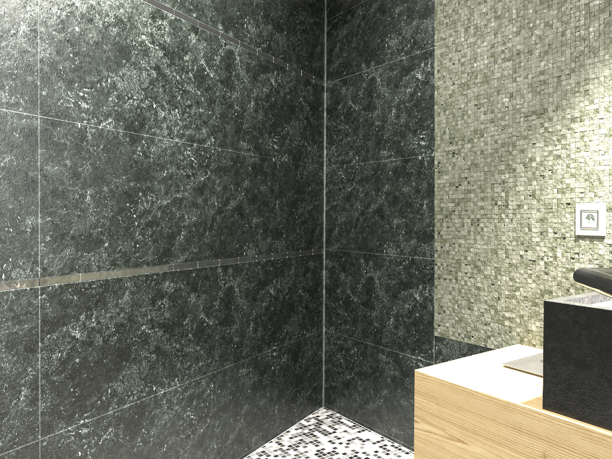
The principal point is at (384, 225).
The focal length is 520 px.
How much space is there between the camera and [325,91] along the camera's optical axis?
11.6ft

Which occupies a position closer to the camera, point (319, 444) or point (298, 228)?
point (319, 444)

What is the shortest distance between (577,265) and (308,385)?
1991 mm

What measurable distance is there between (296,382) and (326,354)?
1.11 feet

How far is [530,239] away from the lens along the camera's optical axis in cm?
229

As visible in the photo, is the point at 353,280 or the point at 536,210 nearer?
the point at 536,210

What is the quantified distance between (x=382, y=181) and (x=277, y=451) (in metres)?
1.62

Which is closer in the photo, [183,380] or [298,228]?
[183,380]

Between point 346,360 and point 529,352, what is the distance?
1.47 meters

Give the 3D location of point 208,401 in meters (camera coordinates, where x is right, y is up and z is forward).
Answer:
(-0.85, -0.85, 2.53)

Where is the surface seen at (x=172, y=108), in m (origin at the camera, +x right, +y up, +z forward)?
(-0.93, 0.52, 2.30)

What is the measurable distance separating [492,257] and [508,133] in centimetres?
58

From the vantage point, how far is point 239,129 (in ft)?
8.92

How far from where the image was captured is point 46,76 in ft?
5.85

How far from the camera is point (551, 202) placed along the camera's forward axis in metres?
2.22

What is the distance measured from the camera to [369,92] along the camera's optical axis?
3.16 m

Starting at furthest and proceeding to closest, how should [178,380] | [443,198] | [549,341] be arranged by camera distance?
[443,198], [178,380], [549,341]

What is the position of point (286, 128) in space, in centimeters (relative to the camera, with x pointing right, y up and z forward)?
(-58, 58, 311)

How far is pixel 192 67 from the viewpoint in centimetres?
241

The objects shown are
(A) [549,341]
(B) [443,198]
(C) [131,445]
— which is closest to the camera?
(A) [549,341]

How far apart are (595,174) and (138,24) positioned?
1.94 metres

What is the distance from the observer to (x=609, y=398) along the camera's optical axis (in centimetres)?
139

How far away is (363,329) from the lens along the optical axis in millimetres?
3220
